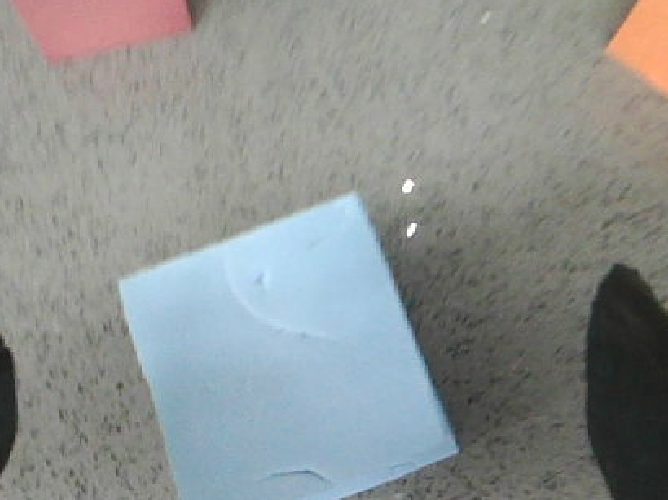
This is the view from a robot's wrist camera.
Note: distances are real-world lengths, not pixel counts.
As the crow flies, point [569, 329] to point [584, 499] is 2.3 inches.
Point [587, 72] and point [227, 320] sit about 8.5 inches from each other.
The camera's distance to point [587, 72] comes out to 12.9 inches.
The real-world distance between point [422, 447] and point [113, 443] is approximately 5.9 inches.
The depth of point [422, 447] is 6.9 inches.
